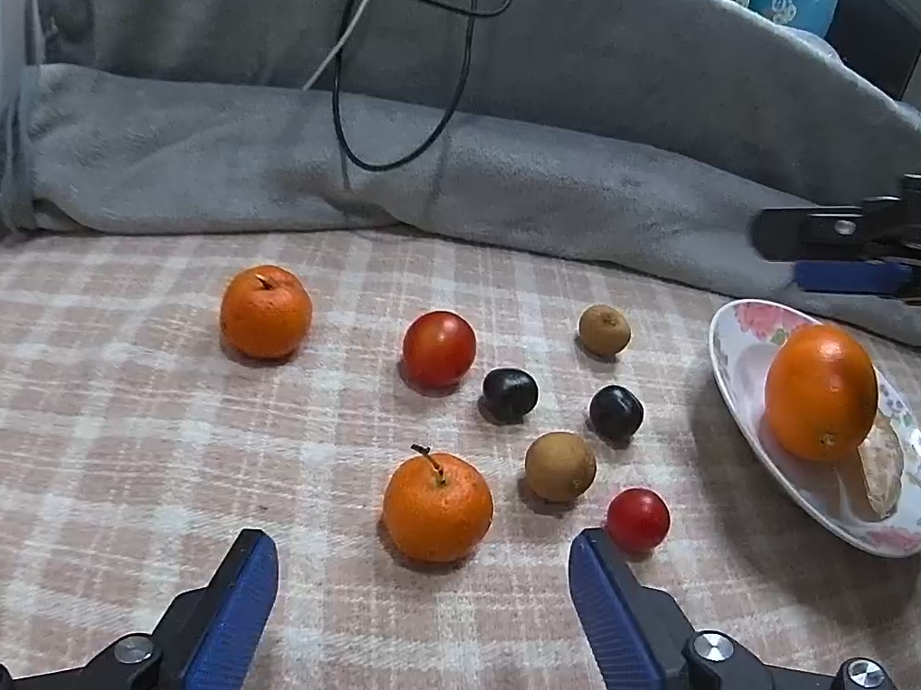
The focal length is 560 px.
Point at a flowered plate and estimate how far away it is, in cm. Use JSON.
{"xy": [748, 330], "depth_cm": 28.5}
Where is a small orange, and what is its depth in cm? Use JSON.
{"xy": [823, 378], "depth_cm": 21.0}
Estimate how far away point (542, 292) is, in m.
0.310
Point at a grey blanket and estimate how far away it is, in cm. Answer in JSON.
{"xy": [633, 114], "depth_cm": 32.1}
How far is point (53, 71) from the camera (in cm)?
23.5
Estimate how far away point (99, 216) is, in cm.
27.0
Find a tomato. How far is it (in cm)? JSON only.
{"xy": [437, 354], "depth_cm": 23.0}
